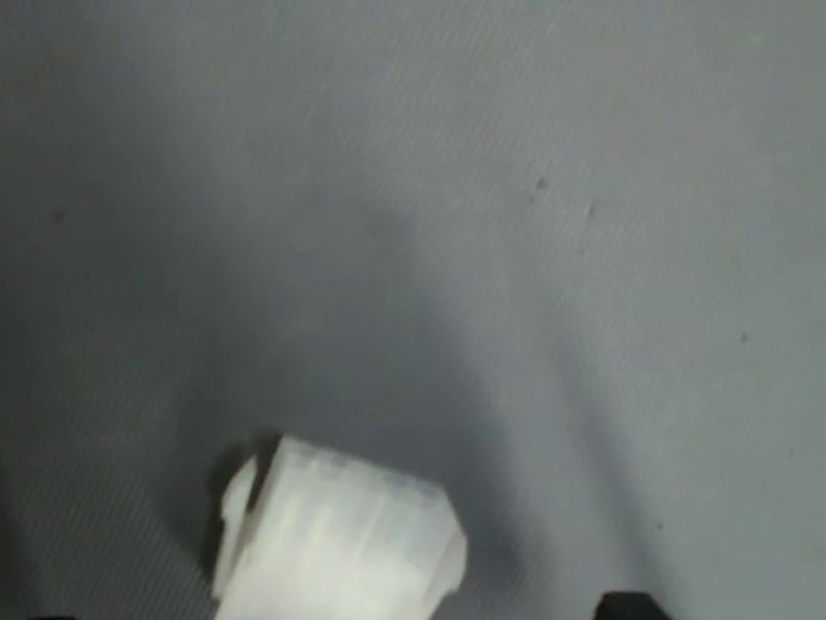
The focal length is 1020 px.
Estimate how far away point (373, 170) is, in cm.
12.0
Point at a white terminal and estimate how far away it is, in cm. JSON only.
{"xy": [342, 559], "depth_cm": 12.7}
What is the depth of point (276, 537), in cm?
12.6
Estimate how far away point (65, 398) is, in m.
0.127
